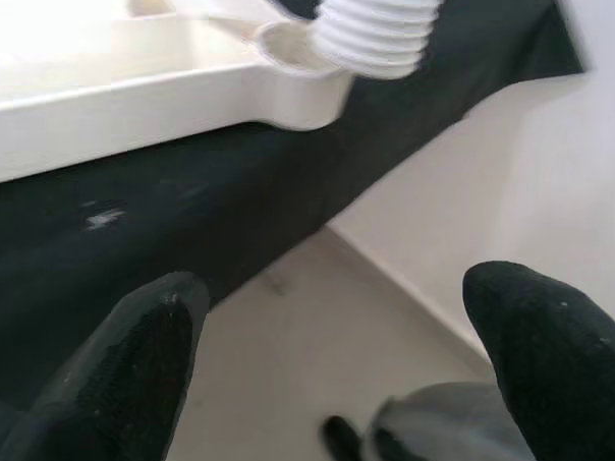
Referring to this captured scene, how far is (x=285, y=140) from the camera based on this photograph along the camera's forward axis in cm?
25.2

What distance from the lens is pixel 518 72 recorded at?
20.78 inches

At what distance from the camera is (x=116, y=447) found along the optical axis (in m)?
0.06

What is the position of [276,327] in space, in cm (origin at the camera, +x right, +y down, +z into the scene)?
(-6.5, 20.3, 87.4)

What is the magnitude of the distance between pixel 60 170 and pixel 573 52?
585mm

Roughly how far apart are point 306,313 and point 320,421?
0.22 meters

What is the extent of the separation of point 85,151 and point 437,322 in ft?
2.79

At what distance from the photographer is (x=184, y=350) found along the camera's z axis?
3.31 inches

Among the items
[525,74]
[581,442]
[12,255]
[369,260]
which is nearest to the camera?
[581,442]

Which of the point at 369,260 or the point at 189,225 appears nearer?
the point at 189,225

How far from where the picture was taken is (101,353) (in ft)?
0.22

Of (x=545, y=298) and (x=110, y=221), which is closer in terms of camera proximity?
(x=545, y=298)

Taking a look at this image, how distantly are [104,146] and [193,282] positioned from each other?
0.14m

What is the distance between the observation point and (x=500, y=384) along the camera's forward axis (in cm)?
8.4

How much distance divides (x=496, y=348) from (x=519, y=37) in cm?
49.5

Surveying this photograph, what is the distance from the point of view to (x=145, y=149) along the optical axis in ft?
0.72

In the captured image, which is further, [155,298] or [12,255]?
[12,255]

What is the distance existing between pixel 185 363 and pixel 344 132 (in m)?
0.23

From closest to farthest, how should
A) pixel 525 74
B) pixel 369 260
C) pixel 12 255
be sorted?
pixel 12 255
pixel 525 74
pixel 369 260

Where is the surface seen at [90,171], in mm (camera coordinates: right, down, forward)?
(-106, -29, 202)

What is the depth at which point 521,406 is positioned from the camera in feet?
0.25

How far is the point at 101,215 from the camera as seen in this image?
191mm

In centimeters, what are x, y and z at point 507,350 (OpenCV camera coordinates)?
(4.0, 2.4, 8.3)
